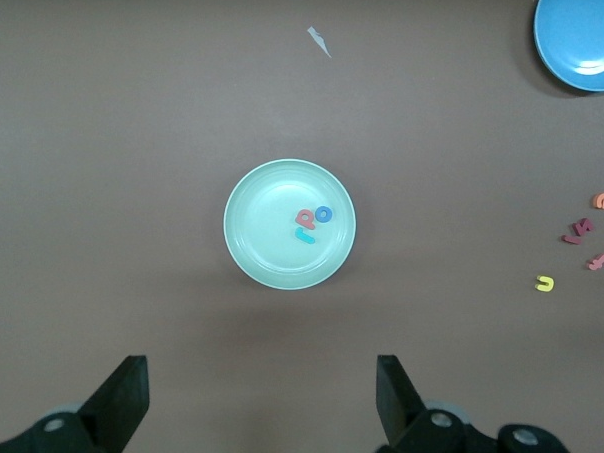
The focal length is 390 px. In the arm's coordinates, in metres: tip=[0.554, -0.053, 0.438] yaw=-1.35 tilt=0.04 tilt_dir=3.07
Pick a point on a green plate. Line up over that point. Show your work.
Green plate: at (288, 253)
Going straight down, the gripper lands at: (284, 223)
Gap right in the picture: about 0.005 m
Gap up in the picture: about -0.047 m
Picture right, in the arm's axes = (cos(yaw), sin(yaw)) = (cos(-1.35), sin(-1.35)) = (0.219, -0.976)
Picture up, in the arm's axes = (-sin(yaw), cos(yaw)) = (0.976, 0.219)
Move = gap right * picture right + gap up * picture up = 0.005 * (0.219, -0.976) + (-0.047) * (0.976, 0.219) = (-0.045, -0.015) m
Target = tip + move = (0.554, -0.053) + (-0.045, -0.015) = (0.509, -0.068) m
Length of the move = sqrt((-0.045)^2 + (-0.015)^2) = 0.047 m
Already lined up (within 0.02 m)? 0.047 >= 0.02, so no
